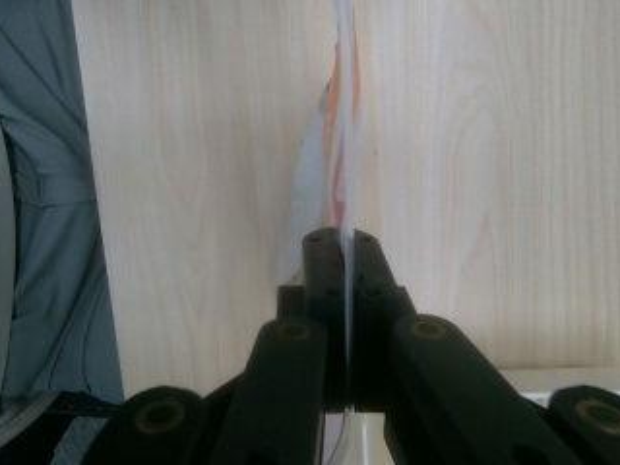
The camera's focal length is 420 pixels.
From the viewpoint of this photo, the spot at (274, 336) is 70 mm away.
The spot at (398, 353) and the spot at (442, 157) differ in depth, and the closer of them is the spot at (398, 353).
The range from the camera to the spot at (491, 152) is 276 mm.
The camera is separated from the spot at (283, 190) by 282 mm.
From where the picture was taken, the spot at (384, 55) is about 268 mm away.
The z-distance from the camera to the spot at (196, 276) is 290 mm.
